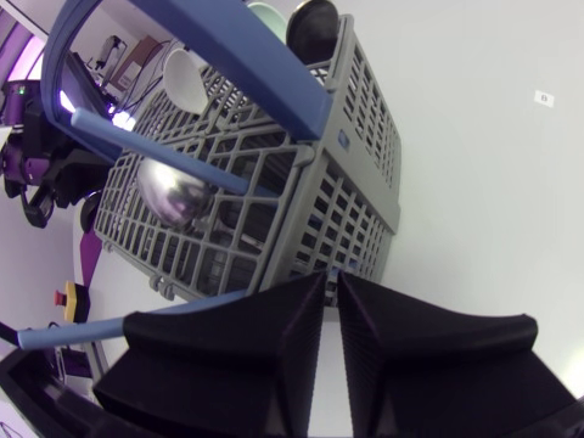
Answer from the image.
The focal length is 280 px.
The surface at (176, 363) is fifteen centimetres above the table.
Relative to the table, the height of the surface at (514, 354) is thirteen centimetres.
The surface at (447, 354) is thirteen centimetres above the table.
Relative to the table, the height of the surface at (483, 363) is thirteen centimetres.
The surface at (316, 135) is eleven centimetres above the table.
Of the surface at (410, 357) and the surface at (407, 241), the surface at (407, 241) is lower.
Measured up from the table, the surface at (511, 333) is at thirteen centimetres.
